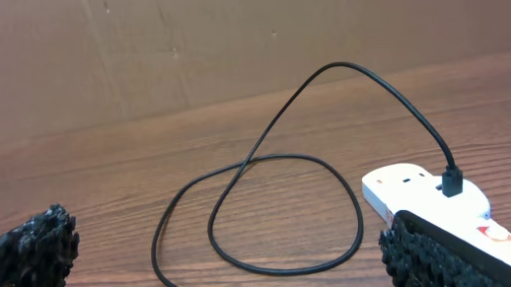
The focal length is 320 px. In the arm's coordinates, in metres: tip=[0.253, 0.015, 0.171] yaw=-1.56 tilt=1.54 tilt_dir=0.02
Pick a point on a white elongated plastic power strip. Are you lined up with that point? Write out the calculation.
White elongated plastic power strip: pixel (401, 187)
Going straight down, the gripper lands: below the image
Gap right in the image ≈ 0.123 m
Gap up in the image ≈ 0.169 m
Image right, in the arm's axes = (cos(yaw), sin(yaw)) = (cos(-1.56), sin(-1.56)) = (0.011, -1.000)
Image up, in the arm's axes = (-sin(yaw), cos(yaw)) = (1.000, 0.011)
Move = gap right * image right + gap up * image up = 0.123 * (0.011, -1.000) + 0.169 * (1.000, 0.011) = (0.170, -0.121) m
Target = tip + move = (0.253, 0.015) + (0.170, -0.121) = (0.423, -0.106) m
Length of the move = sqrt(0.170^2 + (-0.121)^2) = 0.209 m
Lined up (within 0.02 m)? 0.209 >= 0.02, so no
